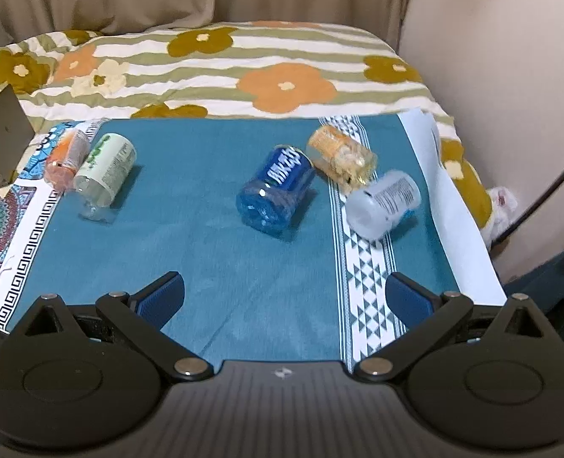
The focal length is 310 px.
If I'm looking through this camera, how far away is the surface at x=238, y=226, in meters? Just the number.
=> 0.37
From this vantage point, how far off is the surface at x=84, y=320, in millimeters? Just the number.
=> 80
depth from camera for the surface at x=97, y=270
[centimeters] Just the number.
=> 33
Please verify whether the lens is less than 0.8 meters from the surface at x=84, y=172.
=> yes
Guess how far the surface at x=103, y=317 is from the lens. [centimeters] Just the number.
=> 8
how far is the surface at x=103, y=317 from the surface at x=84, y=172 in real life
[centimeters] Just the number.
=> 33
